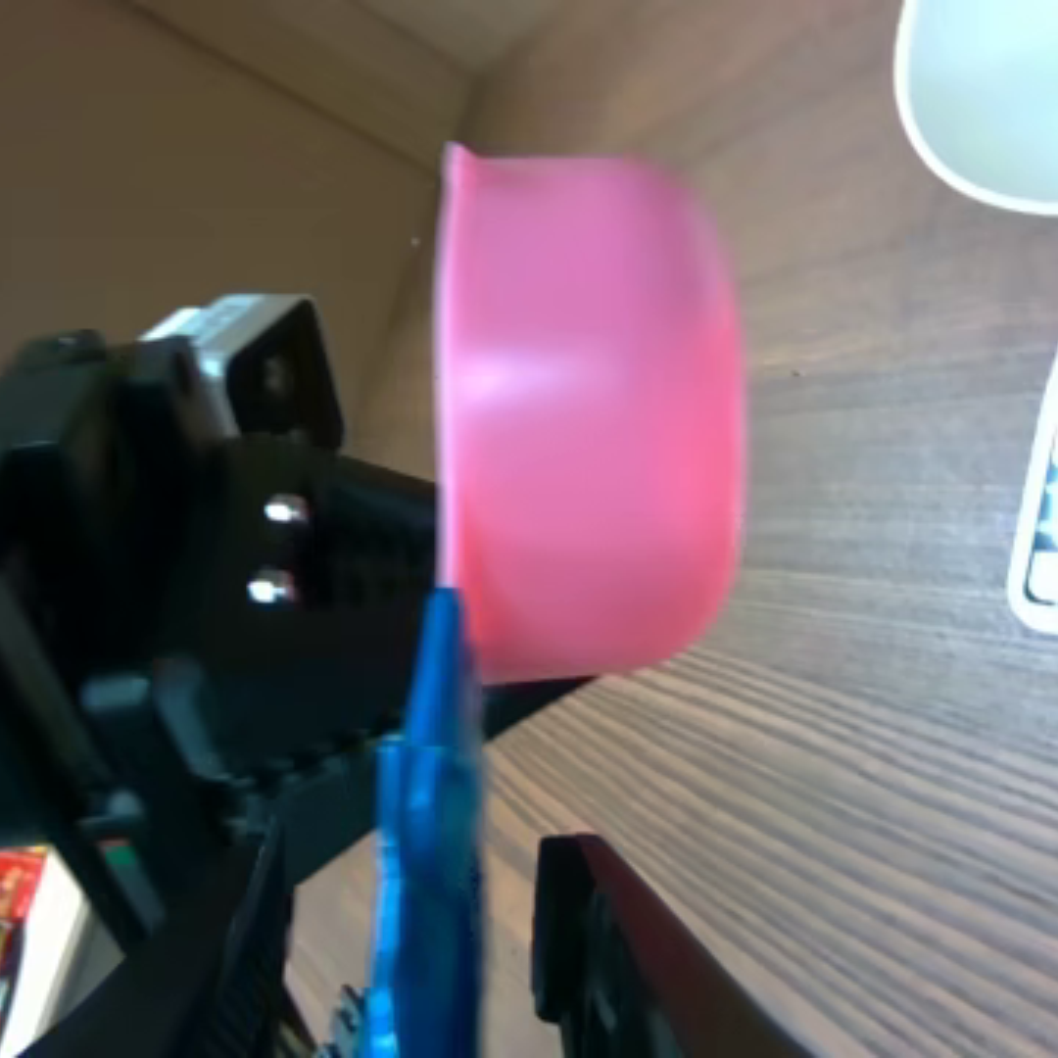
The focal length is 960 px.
Could you tell me how long the pink scoop at pixel 589,342 is in the real world? No need to be exact.

approx. 7 centimeters

Tell me how wide the pink scoop at pixel 589,342 is. No need to be exact.

approx. 4 centimeters

What's the distance from my viewpoint to the pink scoop at pixel 589,342? No need to be exact.

approx. 11 centimeters

